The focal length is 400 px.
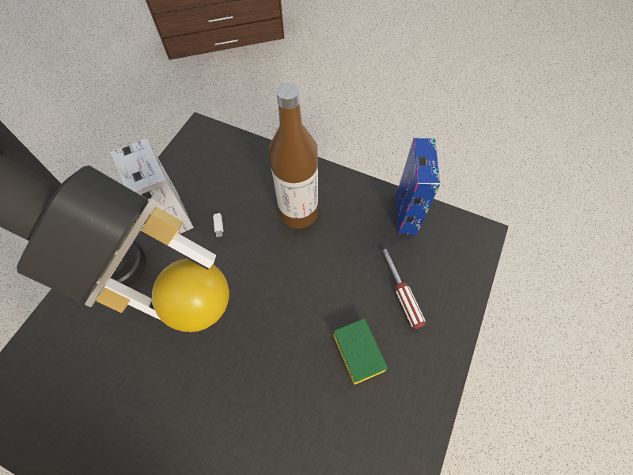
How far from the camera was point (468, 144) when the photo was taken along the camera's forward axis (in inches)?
80.19

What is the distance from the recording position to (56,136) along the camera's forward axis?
2.082m

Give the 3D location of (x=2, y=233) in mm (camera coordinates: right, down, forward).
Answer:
(-1437, -16, 1817)

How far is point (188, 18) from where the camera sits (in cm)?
215.7

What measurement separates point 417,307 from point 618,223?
168.1 centimetres

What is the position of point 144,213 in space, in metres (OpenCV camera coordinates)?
(-0.133, -0.019, 0.306)

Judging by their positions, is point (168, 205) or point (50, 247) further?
point (168, 205)

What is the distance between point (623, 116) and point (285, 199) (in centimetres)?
229.5

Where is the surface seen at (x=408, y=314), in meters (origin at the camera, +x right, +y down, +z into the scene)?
(0.155, 0.130, 0.666)

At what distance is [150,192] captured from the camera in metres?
0.631

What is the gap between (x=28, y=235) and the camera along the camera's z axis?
11.49 inches

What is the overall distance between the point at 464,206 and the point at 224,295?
1.723 m

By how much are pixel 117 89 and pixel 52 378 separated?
6.713 feet

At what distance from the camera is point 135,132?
2.091m

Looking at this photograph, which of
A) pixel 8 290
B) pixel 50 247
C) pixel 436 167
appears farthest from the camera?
pixel 8 290

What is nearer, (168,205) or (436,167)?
(436,167)

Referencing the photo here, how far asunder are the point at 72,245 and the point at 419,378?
21.01 inches

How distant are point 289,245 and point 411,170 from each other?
260mm

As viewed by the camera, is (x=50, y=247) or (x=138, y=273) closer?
(x=50, y=247)

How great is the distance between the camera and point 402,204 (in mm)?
723

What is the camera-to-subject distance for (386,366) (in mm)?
615

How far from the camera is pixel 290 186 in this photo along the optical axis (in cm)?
63.7

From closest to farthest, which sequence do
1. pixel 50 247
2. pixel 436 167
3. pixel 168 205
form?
pixel 50 247 < pixel 436 167 < pixel 168 205
